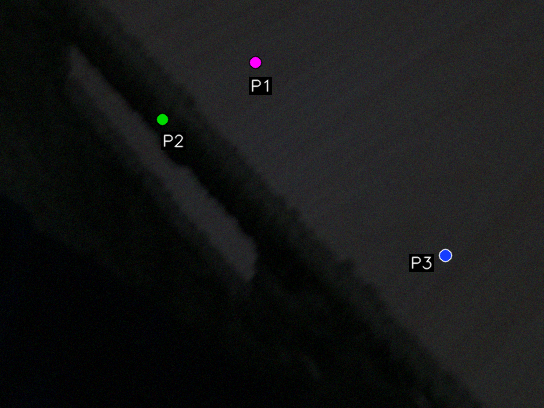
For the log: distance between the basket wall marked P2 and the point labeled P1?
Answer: Best guess: 6.7 in.
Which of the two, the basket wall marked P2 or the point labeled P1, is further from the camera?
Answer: the point labeled P1
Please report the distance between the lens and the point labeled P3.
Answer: 11.5 in or so.
